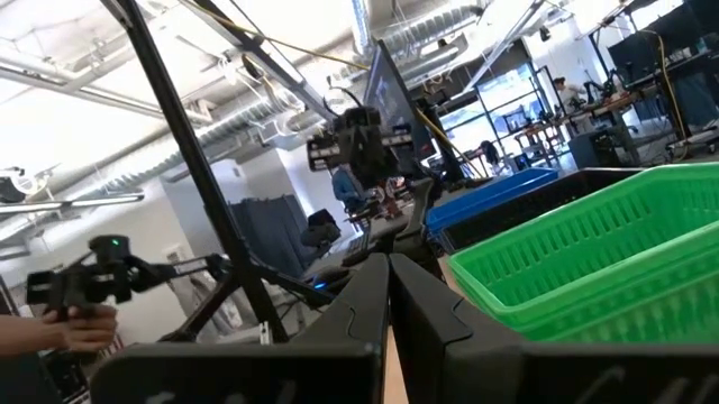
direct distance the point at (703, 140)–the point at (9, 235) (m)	7.48
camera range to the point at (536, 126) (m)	4.65
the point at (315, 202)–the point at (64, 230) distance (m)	3.20
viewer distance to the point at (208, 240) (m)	4.71
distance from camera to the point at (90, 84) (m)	3.16
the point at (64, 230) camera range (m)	4.57
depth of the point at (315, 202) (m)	4.90
